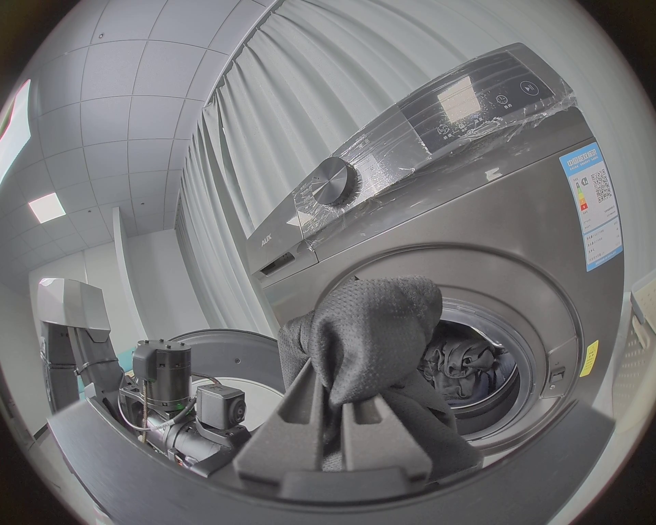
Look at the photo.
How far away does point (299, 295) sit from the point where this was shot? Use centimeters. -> That's 32.4 cm.
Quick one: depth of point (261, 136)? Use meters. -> The depth is 1.020 m.
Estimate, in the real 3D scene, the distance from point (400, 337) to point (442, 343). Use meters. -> Roughly 0.460 m in a straight line.
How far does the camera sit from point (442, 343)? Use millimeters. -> Somewhere near 385 mm.
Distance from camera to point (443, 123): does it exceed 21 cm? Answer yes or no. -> no
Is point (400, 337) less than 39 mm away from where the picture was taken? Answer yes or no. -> no
